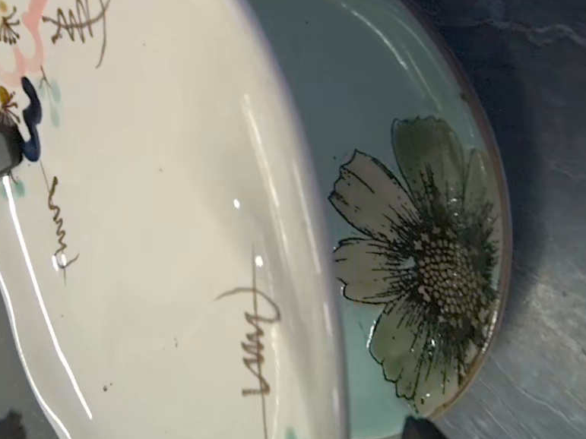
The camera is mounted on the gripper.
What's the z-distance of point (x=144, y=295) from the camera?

0.161 meters

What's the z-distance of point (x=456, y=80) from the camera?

0.157 meters

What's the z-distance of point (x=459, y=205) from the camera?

0.177 meters

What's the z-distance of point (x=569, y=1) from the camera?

0.157 meters

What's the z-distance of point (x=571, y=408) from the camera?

0.193 meters

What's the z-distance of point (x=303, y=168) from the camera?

0.078 meters

